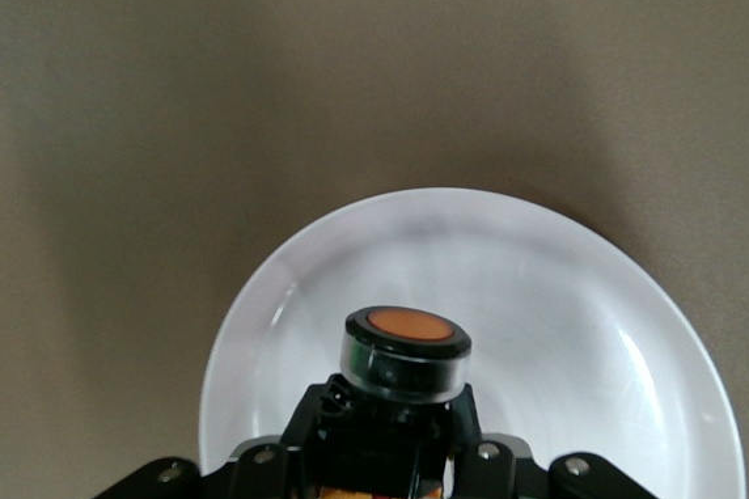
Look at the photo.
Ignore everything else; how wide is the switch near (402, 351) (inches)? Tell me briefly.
Around 1.3 inches, I'd say.

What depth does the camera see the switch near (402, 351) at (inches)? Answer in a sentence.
The depth is 5.0 inches.

